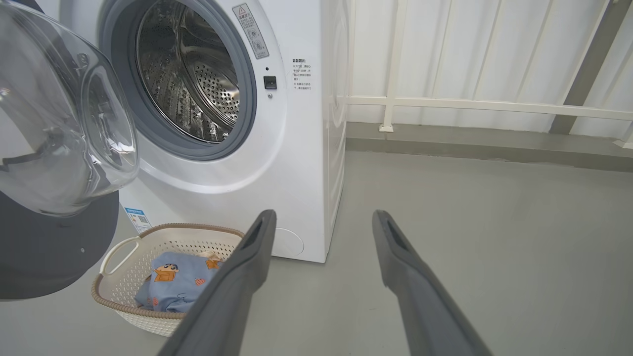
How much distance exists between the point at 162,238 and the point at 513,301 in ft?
2.735

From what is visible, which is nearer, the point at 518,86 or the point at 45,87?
the point at 45,87

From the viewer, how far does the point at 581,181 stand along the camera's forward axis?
0.907 m

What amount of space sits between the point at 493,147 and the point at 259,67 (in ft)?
3.518

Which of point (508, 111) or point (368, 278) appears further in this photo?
point (508, 111)

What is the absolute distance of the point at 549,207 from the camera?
2.600 feet

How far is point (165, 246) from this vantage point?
0.601m

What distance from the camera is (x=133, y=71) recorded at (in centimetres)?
50.8

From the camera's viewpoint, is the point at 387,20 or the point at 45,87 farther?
the point at 387,20

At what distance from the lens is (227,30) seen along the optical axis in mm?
383

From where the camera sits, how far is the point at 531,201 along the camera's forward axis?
32.55 inches

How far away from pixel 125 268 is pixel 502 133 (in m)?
1.518

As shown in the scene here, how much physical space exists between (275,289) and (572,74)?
1385 millimetres

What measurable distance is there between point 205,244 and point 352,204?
0.471 meters

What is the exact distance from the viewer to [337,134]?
596mm

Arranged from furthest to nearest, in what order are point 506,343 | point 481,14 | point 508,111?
point 508,111
point 481,14
point 506,343

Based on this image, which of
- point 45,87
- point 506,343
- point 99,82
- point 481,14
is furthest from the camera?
point 481,14

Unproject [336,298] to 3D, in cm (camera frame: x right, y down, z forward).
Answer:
(4.7, 28.0, 55.6)

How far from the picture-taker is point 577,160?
0.986m

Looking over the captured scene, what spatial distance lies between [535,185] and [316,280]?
2.981 ft

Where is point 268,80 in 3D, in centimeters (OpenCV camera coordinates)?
(-8.1, -16.2, 41.3)

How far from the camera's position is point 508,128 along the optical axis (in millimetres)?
1189

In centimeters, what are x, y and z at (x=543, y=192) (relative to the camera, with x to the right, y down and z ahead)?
(83.4, 5.7, 86.7)
